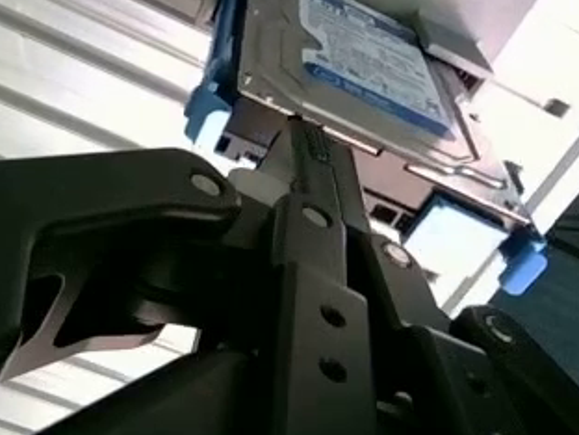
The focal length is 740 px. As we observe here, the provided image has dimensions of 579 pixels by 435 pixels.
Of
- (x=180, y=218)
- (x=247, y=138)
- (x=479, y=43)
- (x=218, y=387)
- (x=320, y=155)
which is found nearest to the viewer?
(x=218, y=387)

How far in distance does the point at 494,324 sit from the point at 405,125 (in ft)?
0.398

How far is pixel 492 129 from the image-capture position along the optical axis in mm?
383

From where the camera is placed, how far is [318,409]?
80 millimetres

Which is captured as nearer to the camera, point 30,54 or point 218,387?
point 218,387

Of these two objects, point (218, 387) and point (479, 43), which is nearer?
point (218, 387)

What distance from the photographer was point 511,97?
0.374 meters

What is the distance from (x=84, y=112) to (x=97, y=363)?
0.574 feet

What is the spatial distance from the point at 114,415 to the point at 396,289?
58mm

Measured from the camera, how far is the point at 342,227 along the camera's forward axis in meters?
0.130

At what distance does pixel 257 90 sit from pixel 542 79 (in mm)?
214

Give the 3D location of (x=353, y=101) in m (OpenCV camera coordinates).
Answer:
(0.020, -0.036, 0.230)

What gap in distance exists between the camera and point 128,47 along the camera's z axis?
355 millimetres

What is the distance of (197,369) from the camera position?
8.8 centimetres

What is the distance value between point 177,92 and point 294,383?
0.303 meters

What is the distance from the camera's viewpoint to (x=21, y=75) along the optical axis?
0.360 metres

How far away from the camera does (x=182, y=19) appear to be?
35.0cm

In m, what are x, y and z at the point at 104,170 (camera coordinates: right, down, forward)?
(-0.028, -0.007, 0.109)

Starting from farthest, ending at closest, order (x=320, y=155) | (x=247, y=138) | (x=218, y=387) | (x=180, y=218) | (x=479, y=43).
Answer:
(x=479, y=43) > (x=247, y=138) > (x=320, y=155) > (x=180, y=218) > (x=218, y=387)

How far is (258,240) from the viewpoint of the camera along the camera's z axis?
0.120 meters

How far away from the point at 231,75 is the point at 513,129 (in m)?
0.216

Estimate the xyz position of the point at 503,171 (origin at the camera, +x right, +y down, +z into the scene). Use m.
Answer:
(0.071, -0.015, 0.248)

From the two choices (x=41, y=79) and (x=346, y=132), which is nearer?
(x=346, y=132)
